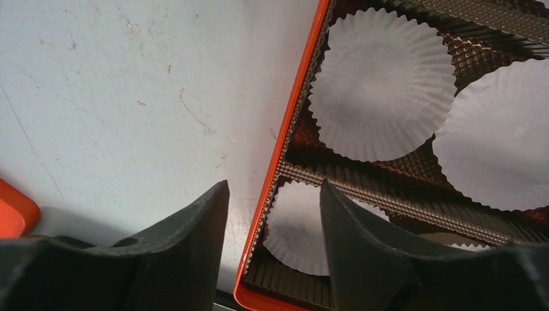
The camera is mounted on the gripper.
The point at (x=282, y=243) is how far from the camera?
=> 0.232 m
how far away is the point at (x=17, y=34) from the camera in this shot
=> 0.207 m
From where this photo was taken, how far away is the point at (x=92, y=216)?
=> 0.266 m
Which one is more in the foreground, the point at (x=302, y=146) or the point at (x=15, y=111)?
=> the point at (x=302, y=146)
